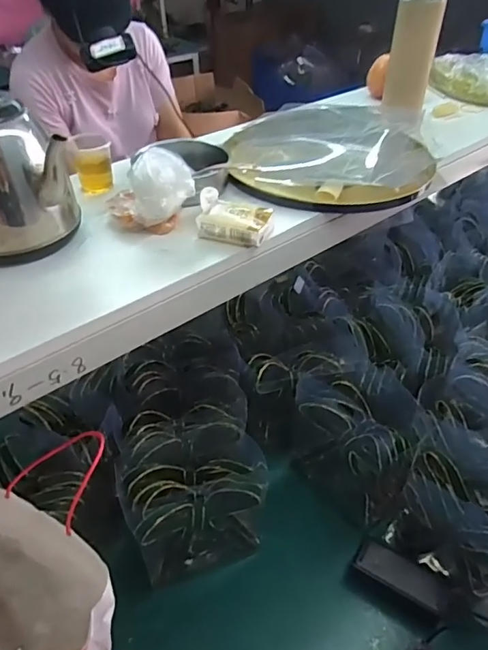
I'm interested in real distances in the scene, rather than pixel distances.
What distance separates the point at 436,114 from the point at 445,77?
155mm

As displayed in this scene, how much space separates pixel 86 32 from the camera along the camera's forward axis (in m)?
0.940

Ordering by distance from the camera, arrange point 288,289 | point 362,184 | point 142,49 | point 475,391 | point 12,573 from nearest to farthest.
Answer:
1. point 362,184
2. point 12,573
3. point 475,391
4. point 288,289
5. point 142,49

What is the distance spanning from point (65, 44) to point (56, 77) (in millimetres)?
80

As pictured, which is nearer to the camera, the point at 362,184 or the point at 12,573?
the point at 362,184

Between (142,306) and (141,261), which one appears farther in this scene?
(141,261)

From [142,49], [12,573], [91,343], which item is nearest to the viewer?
[91,343]

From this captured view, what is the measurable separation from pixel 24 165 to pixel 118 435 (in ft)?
1.305

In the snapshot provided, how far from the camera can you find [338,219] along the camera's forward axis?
626 mm

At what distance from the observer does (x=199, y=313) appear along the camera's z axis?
0.537m

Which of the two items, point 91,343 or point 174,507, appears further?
point 174,507

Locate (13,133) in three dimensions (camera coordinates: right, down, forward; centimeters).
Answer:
(-22.7, -19.0, 47.5)

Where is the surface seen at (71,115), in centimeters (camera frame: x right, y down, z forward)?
(-41.3, -50.3, 115.2)

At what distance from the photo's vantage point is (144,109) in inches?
49.62

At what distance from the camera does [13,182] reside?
1.603ft

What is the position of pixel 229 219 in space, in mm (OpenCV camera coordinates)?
(-16, -116, 526)

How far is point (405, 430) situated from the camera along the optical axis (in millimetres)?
767

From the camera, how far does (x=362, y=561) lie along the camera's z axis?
0.696 m

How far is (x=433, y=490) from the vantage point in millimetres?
676

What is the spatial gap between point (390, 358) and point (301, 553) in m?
0.384

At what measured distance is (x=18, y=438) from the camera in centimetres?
72.4

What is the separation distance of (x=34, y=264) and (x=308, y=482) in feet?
1.950

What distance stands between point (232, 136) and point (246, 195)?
0.174 m
